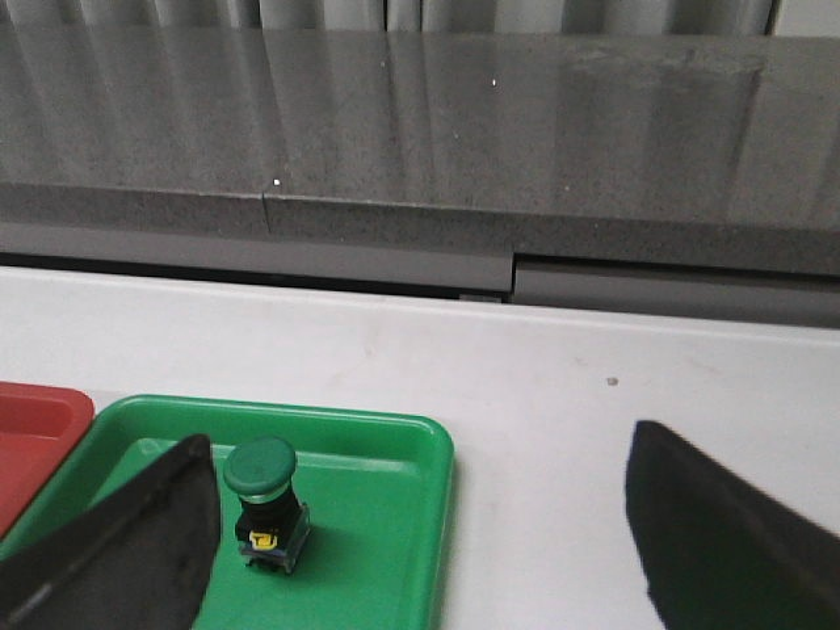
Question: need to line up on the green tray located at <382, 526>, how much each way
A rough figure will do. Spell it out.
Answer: left by two centimetres, down by twenty-one centimetres

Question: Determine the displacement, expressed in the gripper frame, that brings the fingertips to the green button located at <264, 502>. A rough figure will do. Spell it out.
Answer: left by nine centimetres, down by fifteen centimetres, forward by nineteen centimetres

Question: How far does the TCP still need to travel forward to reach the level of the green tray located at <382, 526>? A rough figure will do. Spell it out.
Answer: twenty-three centimetres

